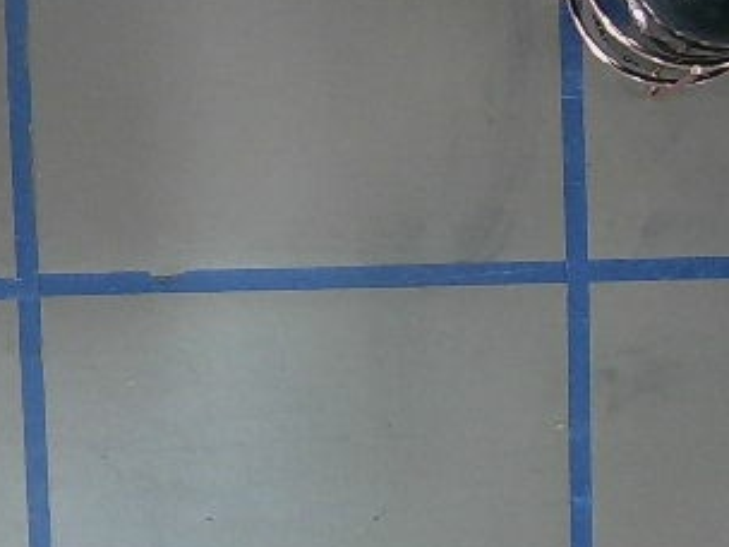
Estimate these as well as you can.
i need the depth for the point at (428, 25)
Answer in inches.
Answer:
19.2 in
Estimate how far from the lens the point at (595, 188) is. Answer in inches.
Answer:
18.9 in
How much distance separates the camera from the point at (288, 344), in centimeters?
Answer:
50.3 cm
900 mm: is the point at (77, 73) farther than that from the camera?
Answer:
no
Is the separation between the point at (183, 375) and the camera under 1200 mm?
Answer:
yes
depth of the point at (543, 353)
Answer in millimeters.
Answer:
489 mm
